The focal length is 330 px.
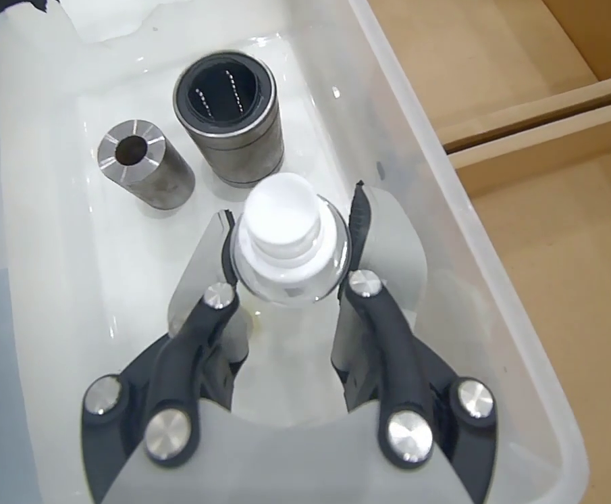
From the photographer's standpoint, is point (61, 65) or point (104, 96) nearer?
point (61, 65)

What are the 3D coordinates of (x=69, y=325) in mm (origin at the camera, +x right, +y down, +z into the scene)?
(-145, 45, 198)

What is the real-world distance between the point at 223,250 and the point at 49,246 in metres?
0.164

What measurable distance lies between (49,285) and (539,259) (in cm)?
30.1

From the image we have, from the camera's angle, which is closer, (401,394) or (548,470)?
(401,394)

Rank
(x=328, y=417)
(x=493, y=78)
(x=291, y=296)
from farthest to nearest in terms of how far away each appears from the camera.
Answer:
1. (x=493, y=78)
2. (x=328, y=417)
3. (x=291, y=296)

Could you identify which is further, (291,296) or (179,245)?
(179,245)

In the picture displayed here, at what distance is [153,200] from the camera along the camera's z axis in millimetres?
193

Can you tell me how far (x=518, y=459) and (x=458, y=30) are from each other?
276 mm

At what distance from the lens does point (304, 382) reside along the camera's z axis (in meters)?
0.199

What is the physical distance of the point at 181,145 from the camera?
222 mm

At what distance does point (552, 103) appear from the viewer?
0.151 m

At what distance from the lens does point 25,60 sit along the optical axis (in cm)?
18.3

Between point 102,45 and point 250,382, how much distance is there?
239 millimetres

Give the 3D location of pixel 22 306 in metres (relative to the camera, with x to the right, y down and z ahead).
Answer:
(-0.140, 0.027, 0.156)

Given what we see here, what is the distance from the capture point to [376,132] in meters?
0.152

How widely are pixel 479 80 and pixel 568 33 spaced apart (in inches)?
3.68

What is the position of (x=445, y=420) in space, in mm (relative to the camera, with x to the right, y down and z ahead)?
(30, 36, 72)

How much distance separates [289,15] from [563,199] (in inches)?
9.23

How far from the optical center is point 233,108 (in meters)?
0.175

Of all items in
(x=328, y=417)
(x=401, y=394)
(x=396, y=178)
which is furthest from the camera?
(x=328, y=417)

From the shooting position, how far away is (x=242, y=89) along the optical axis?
0.164m

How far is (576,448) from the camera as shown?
9.8 cm
